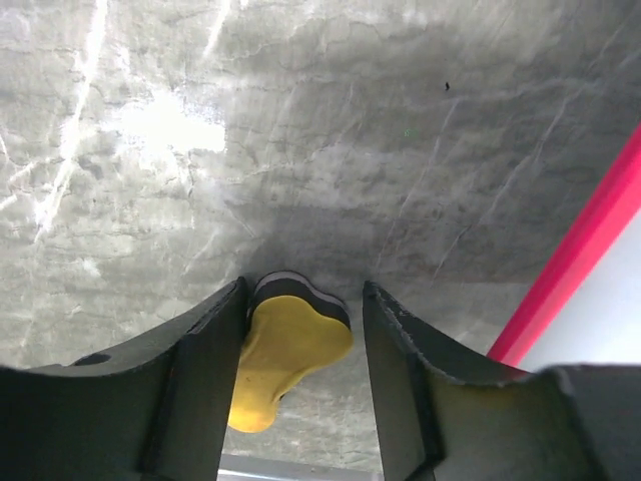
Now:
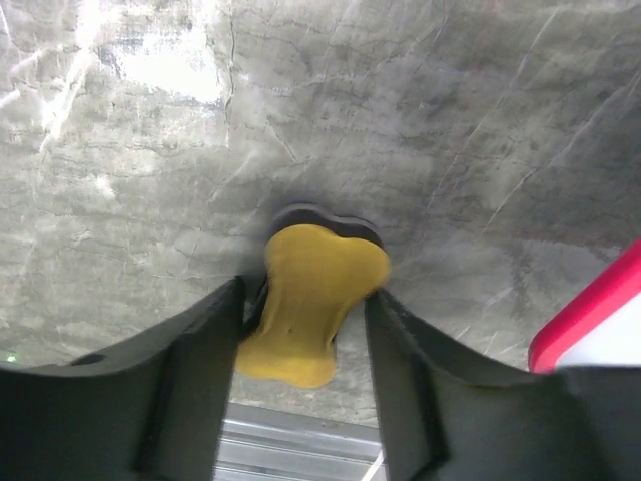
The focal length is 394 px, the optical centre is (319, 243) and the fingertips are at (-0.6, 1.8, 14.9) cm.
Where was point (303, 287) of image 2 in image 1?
[274, 346]
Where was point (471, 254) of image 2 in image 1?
[422, 304]
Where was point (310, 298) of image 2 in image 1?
[278, 356]
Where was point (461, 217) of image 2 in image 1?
[408, 273]
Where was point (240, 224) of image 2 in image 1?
[212, 292]
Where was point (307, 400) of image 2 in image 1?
[293, 447]
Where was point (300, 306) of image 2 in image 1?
[266, 361]
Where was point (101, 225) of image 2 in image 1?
[90, 300]
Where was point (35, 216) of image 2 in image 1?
[33, 296]
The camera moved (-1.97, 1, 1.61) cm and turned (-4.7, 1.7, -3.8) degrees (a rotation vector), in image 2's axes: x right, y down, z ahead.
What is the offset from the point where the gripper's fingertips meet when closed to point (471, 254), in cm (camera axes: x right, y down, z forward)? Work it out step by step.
In image 1: (422, 304)
Lens distortion: small
Without the rotation = (422, 304) rotated by (4.7, -1.7, 3.8) degrees = (406, 277)
Shift in x = 406 - 471 = -65 px
Pixels from centre = 406 - 319 = 87 px
Depth = (focal length * move right - pixels from centre * move ahead) / shift = (394 * (-1.97) - 87 * 1.61) / (-65) = (-776.18 - 140.07) / (-65) = -916.25 / (-65) = 14.1 cm
Right of the camera = (x - centre x) * depth / focal length = (471 - 319) * 14.1 / 394 = 5.4 cm
Down from the camera = (y - centre y) * depth / focal length = (254 - 243) * 14.1 / 394 = 0.4 cm
Offset = (right, down, depth) - fingertips = (5.4, 0.4, 14.1) - (-0.6, 1.8, 14.9) = (6.0, -1.4, -0.8) cm
Is that point where the fingertips would close? no
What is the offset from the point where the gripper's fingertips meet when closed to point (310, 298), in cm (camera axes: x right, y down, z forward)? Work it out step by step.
In image 1: (278, 356)
Lens distortion: small
Without the rotation = (278, 356) rotated by (4.7, -1.7, 3.8) degrees = (261, 319)
Shift in x = 261 - 310 = -49 px
Pixels from centre = 261 - 319 = -58 px
Depth = (focal length * move right - pixels from centre * move ahead) / shift = (394 * (-1.97) - (-58) * 1.61) / (-49) = (-776.18 - (-93.38)) / (-49) = -682.8 / (-49) = 13.9 cm
Right of the camera = (x - centre x) * depth / focal length = (310 - 319) * 13.9 / 394 = -0.3 cm
Down from the camera = (y - centre y) * depth / focal length = (298 - 243) * 13.9 / 394 = 1.9 cm
Offset = (right, down, depth) - fingertips = (-0.3, 1.9, 13.9) - (-0.6, 1.8, 14.9) = (0.3, 0.1, -1.0) cm
Is that point where the fingertips would close? yes
